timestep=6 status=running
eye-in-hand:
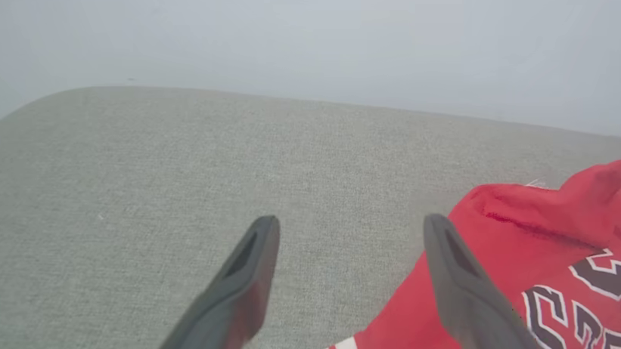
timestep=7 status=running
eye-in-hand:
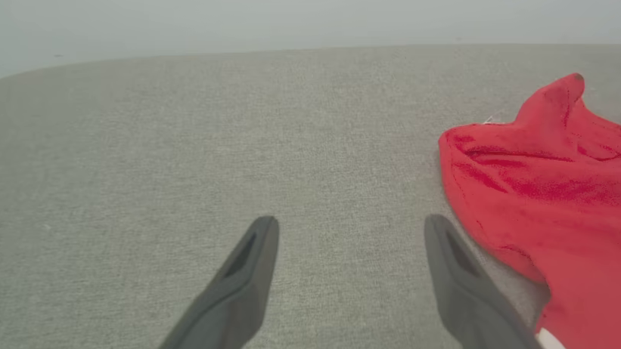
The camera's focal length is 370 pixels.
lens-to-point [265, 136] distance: 31.7 cm.
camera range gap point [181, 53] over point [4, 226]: 35.5 cm.
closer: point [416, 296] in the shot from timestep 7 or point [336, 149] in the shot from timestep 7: Point [416, 296] in the shot from timestep 7.
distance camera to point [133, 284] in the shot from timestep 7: 22.8 cm.
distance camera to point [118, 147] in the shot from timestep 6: 35.8 cm.
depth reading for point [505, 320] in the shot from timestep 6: 6.4 cm.
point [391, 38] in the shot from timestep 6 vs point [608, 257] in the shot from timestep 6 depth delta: 37.4 cm.
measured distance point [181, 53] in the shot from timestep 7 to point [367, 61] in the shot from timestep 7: 34.2 cm.
